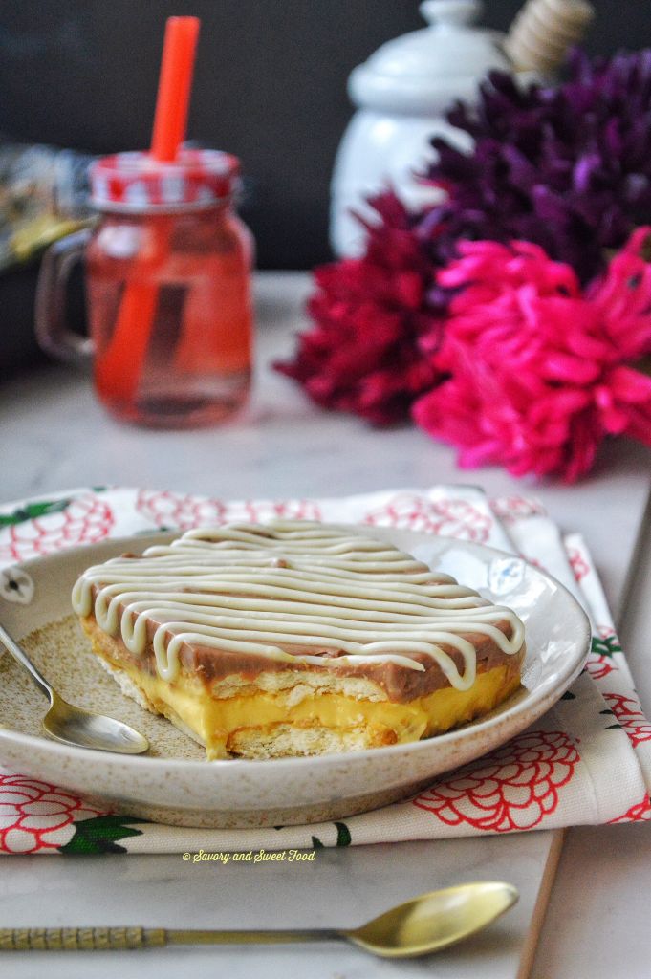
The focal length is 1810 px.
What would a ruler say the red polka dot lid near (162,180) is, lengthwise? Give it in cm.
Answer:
6.7 cm
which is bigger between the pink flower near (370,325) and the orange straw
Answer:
the orange straw
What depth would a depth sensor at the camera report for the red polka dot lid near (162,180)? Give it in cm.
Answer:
82.0 cm
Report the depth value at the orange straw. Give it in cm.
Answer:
83.4 cm
